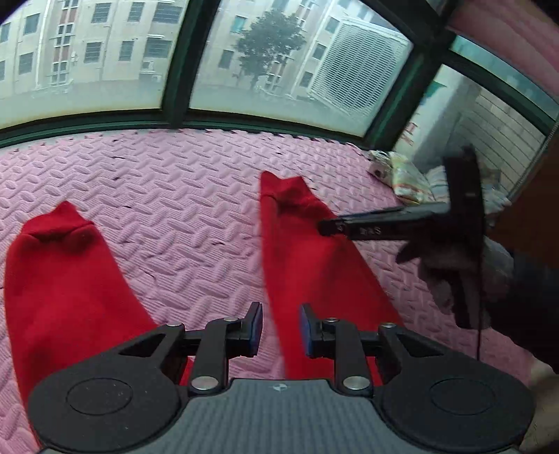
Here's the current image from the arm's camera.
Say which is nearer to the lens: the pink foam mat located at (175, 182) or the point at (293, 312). The point at (293, 312) is in front.
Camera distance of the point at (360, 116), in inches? 27.7 inches from the camera.
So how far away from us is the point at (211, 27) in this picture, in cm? That's 31.8 centimeters.
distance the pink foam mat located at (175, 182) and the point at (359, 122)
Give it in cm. About 64.1 centimeters apart.
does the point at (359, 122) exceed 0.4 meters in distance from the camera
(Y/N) Y.
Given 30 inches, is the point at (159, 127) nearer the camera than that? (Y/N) Y.
